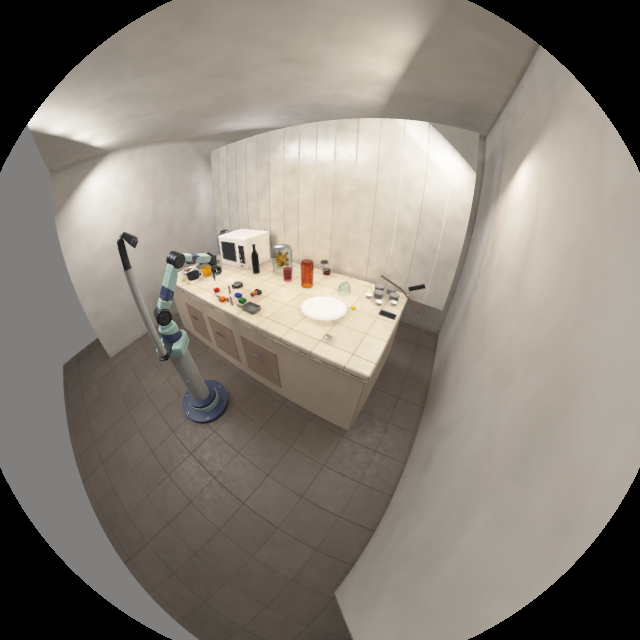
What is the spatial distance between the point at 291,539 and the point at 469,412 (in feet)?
4.382

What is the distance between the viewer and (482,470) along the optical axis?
0.403 m

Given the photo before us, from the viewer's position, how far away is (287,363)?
57.36 inches

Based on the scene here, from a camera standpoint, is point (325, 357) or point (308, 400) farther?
point (308, 400)

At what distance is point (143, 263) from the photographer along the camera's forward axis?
210.4 cm

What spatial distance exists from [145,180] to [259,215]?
1713 mm

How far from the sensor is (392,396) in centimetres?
186.3

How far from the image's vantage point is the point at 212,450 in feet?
4.375

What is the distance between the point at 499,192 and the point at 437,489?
71.59 inches

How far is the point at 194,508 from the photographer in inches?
35.55

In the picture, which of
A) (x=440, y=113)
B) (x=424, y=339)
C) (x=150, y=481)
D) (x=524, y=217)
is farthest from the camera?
(x=424, y=339)

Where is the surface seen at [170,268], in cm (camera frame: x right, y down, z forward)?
(-92.4, -31.8, 106.1)

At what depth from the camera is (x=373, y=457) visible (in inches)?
54.27

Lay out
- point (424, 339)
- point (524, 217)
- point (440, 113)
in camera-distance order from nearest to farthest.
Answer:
1. point (524, 217)
2. point (440, 113)
3. point (424, 339)

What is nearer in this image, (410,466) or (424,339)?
(410,466)

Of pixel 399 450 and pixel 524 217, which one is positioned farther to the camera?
pixel 399 450

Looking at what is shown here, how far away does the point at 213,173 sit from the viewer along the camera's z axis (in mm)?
2270

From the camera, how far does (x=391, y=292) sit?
1.747m

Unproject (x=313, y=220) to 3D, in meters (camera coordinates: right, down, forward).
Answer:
(-0.065, -0.996, 1.969)

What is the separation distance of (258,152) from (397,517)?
3371 mm

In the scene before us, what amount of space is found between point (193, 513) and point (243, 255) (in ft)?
7.838

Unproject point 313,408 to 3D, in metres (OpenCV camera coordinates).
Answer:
(-0.052, 0.714, 1.612)

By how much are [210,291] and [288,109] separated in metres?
2.084
